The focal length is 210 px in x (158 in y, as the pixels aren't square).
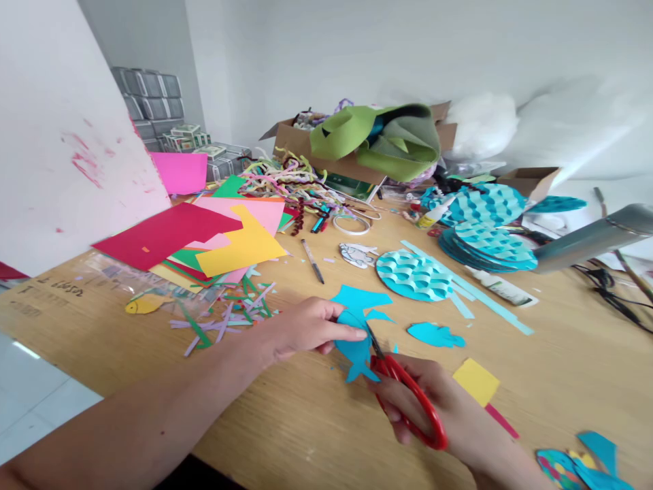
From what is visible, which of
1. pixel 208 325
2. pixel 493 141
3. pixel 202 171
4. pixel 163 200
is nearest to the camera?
pixel 208 325

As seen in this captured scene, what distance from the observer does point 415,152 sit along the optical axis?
0.43 metres

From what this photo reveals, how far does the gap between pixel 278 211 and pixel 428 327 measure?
390mm

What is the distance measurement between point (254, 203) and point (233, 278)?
25.2 centimetres

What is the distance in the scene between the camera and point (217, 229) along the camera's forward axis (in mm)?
389

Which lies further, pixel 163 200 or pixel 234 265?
pixel 163 200

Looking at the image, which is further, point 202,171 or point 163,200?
point 202,171

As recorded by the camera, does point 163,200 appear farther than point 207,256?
Yes

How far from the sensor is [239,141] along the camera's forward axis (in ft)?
4.02

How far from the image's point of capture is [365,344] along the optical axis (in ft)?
0.78

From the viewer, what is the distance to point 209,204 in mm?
443

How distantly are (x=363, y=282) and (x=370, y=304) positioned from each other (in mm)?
50

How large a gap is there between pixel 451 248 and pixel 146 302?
0.60 meters

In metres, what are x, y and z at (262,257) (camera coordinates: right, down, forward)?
(-0.117, 0.029, 0.370)

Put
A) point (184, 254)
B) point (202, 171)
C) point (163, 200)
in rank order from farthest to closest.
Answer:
point (202, 171)
point (163, 200)
point (184, 254)

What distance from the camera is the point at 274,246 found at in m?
0.39

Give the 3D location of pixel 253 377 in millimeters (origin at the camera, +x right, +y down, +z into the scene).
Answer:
(-71, 168, 194)

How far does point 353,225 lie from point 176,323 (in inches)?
17.14

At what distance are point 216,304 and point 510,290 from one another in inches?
20.07

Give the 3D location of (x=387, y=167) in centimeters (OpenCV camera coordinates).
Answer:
(10.3, -18.5, 41.1)

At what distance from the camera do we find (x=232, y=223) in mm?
413

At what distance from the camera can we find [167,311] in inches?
10.30

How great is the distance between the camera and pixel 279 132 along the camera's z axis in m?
0.53
